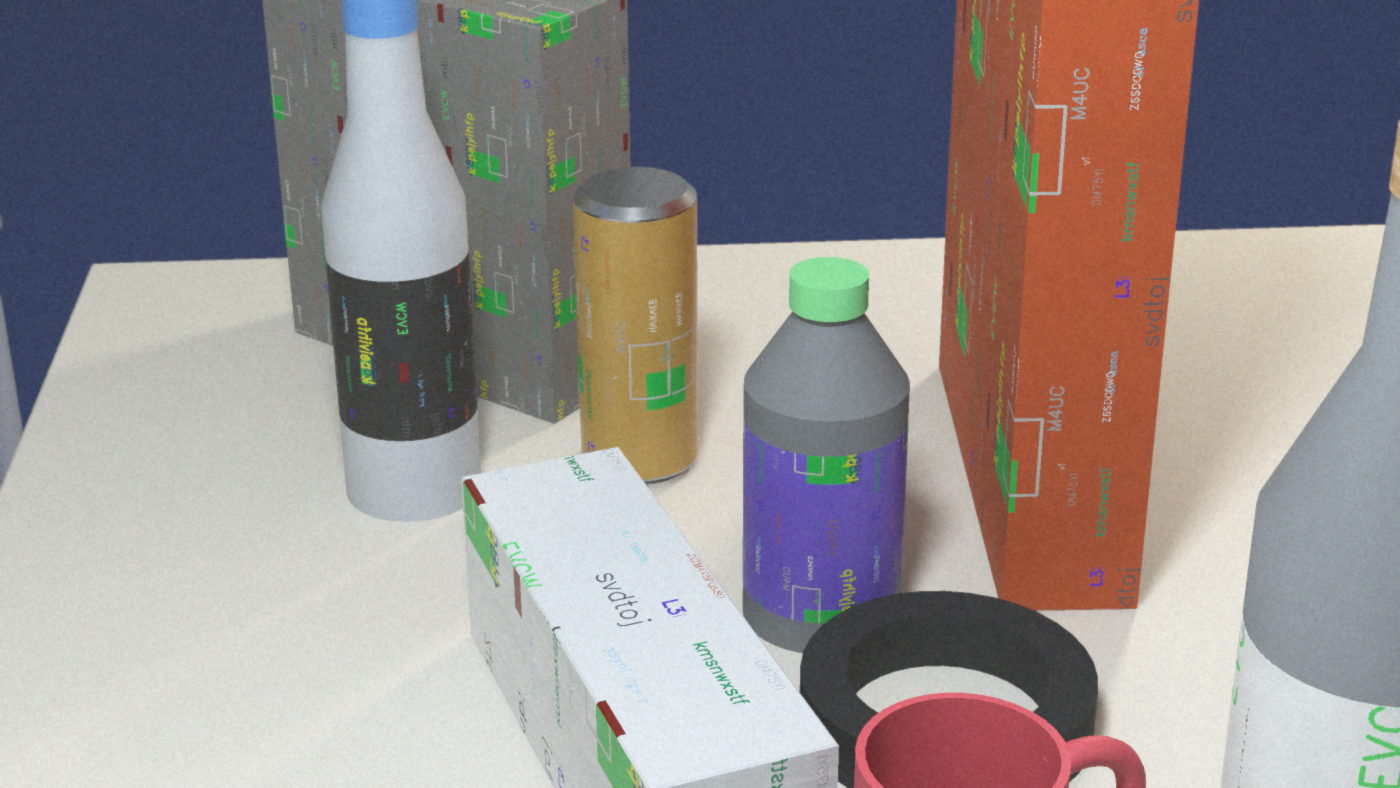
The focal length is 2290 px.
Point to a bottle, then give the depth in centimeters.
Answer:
[822,459], 86.0 centimeters

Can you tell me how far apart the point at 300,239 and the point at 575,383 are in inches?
6.43

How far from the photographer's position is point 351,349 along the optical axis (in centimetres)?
96.1

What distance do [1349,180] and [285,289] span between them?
7.135ft

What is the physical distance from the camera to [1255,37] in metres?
3.58

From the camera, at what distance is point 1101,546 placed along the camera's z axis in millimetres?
914

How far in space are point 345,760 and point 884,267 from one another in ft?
1.60

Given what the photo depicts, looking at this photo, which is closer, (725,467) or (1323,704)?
(1323,704)

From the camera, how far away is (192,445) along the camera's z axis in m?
1.05

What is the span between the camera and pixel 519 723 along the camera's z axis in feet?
2.82

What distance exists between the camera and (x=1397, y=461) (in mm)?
597

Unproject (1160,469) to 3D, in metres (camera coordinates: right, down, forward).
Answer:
(0.207, 0.034, 1.030)

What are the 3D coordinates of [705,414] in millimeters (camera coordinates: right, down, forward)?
(3, 10, 1078)

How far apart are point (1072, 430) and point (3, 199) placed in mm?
2412

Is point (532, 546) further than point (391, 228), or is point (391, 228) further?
point (391, 228)

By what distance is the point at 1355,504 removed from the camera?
60.3 centimetres

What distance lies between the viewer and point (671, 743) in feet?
2.39

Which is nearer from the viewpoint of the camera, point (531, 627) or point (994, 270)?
point (531, 627)
